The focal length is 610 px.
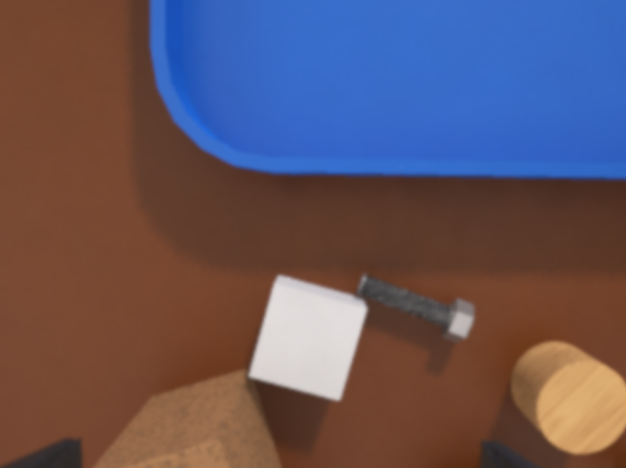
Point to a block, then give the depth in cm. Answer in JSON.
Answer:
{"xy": [308, 338], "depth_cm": 24.3}

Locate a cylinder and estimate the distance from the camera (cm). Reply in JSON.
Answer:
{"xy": [570, 397], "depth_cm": 23.3}

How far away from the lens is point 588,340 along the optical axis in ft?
0.87

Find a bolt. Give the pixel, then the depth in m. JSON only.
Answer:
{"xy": [422, 307], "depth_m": 0.254}

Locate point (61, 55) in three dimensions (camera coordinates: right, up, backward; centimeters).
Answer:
(-10.4, 7.4, -26.1)

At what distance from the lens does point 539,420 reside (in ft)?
0.77

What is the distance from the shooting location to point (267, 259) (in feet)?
0.87

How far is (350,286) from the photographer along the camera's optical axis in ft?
0.87

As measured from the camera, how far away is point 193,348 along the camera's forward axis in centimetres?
26.8

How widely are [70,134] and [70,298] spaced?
7.0 cm

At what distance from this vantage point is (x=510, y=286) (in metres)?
0.26

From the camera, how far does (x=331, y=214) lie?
263 millimetres

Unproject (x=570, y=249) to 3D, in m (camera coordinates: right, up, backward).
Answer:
(0.113, -0.007, -0.263)

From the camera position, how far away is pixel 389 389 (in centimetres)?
26.8
